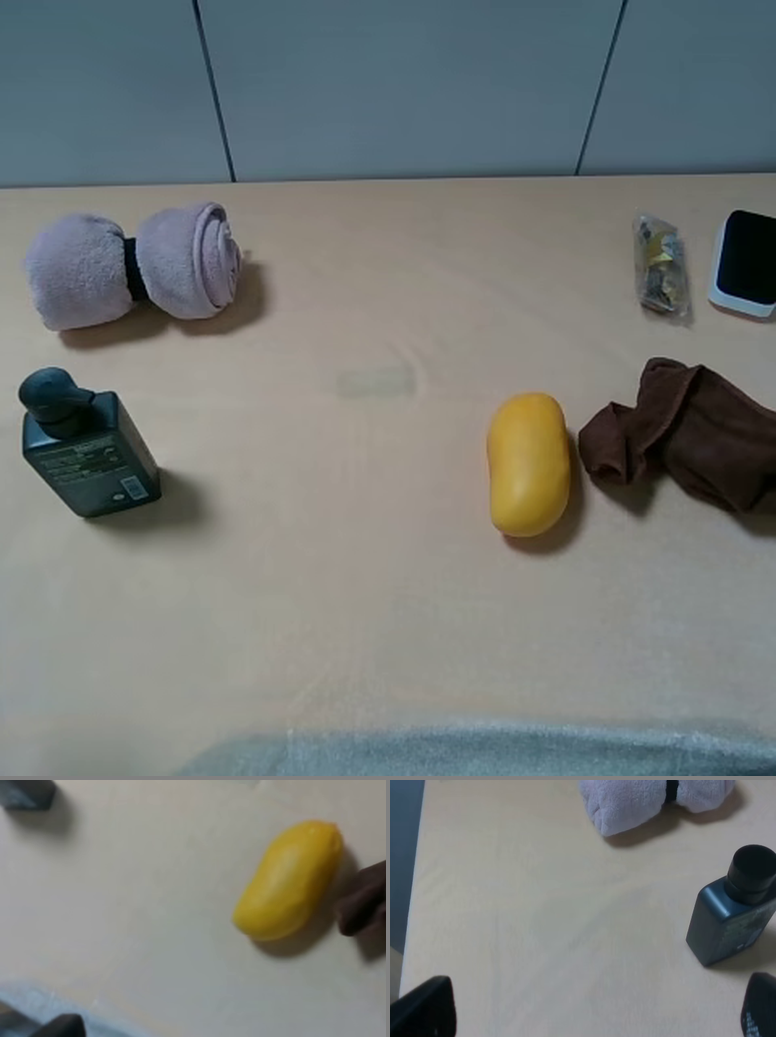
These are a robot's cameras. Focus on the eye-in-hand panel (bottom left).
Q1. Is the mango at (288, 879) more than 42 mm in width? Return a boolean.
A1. true

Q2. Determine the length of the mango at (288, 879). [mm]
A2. 116 mm

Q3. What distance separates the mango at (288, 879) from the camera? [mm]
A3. 393 mm

